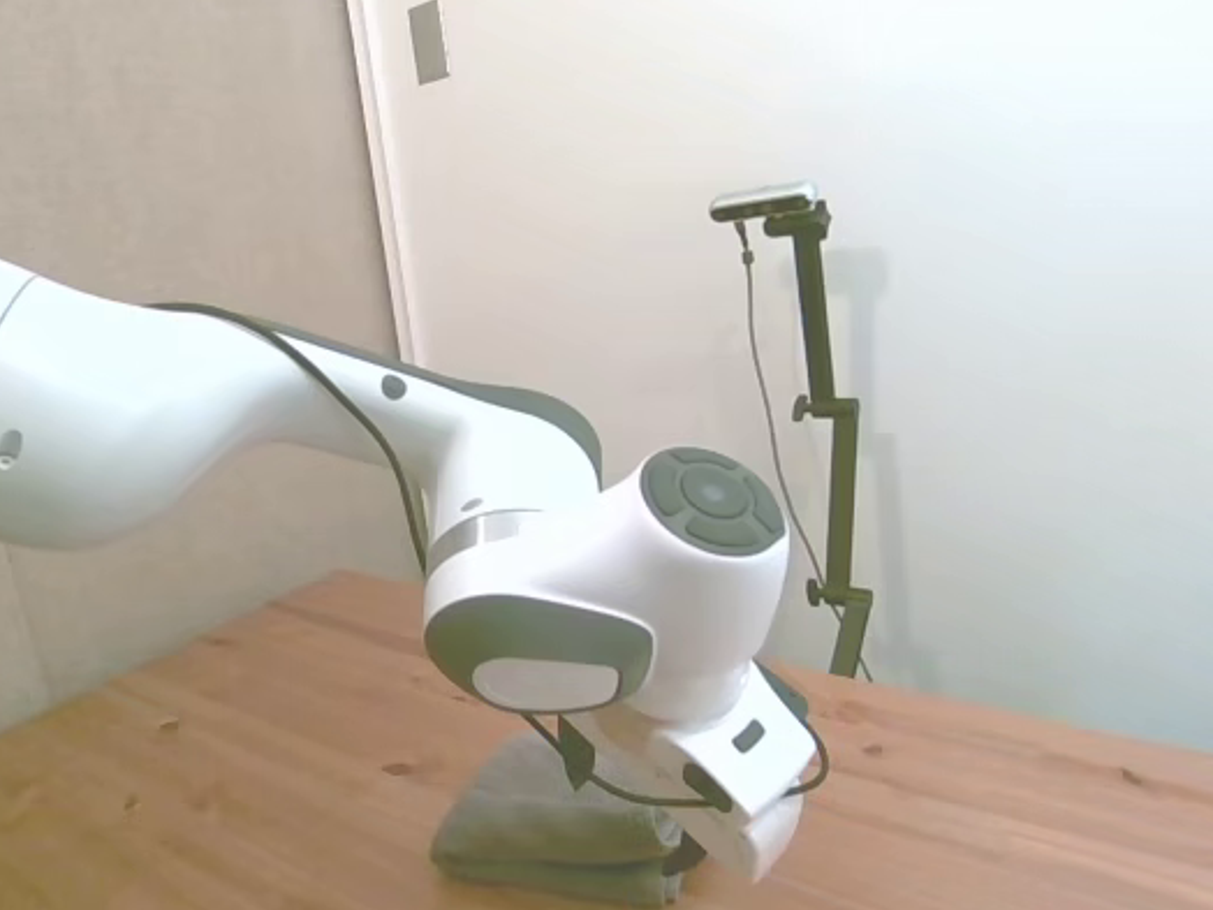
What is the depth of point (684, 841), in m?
0.58
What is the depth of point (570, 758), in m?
0.65
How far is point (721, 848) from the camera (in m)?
0.54
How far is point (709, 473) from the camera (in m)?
0.42
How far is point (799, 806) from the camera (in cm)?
50.7
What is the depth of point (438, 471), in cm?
49.6
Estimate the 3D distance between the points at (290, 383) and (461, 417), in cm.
9.7
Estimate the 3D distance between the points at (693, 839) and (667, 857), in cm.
5.0
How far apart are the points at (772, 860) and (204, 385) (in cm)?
40.2
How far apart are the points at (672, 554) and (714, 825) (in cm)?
22.1
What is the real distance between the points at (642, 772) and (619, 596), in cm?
20.2
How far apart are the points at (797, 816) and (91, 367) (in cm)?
43.3
